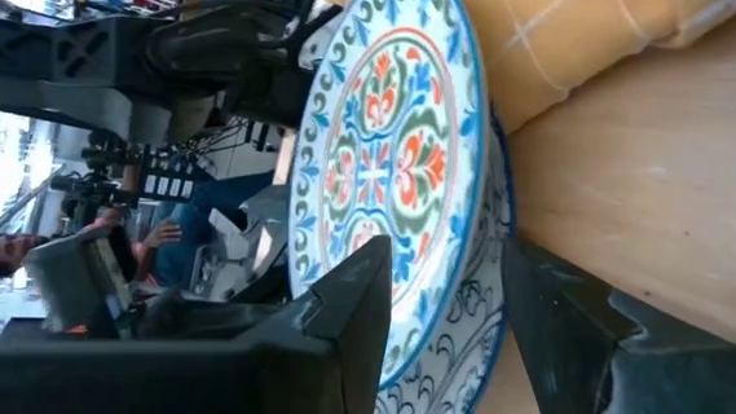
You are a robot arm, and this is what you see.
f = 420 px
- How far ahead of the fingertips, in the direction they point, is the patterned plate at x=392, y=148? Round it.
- Looks like 0.11 m.
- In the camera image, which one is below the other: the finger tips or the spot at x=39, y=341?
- In the camera image, the spot at x=39, y=341 is below the finger tips.
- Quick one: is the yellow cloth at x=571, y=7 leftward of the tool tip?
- no
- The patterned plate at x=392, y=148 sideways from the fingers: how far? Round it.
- My estimate is 0.02 m to the left.
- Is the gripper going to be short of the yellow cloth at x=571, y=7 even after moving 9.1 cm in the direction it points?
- no
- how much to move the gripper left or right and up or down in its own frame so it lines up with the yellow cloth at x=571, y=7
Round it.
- Go 0.04 m to the right and 0.06 m up.
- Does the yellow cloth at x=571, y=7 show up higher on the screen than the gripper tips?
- Yes.
